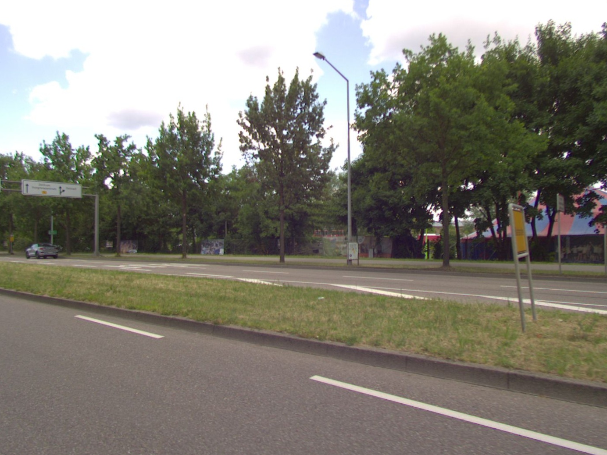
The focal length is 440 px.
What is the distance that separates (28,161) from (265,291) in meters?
48.3

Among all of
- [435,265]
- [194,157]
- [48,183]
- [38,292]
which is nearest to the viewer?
[38,292]

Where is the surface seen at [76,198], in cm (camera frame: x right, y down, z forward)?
(-2378, -295, 4498)

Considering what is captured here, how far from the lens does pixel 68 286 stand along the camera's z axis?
10250mm

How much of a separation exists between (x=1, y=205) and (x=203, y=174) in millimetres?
39493

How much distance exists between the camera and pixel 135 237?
54324 millimetres

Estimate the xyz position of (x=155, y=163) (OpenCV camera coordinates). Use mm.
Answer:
(-10710, -4508, 31249)

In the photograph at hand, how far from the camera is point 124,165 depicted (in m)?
36.5

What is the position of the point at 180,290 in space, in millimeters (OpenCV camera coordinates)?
(-2635, 1309, 9234)

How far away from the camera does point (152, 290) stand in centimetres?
907

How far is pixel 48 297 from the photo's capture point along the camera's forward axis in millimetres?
9534

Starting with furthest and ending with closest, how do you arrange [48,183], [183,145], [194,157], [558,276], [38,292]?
1. [48,183]
2. [183,145]
3. [194,157]
4. [558,276]
5. [38,292]

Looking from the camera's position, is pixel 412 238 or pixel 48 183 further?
pixel 48 183

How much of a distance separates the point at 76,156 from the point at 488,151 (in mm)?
40394

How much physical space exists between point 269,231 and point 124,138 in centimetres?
1524

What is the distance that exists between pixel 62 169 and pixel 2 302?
4046cm

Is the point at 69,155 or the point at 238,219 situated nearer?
the point at 238,219

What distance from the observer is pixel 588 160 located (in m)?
25.2

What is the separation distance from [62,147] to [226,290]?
4391 centimetres

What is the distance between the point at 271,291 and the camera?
30.5ft

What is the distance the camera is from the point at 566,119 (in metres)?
24.5

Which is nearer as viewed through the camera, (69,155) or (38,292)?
(38,292)

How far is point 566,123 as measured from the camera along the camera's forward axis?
24551mm
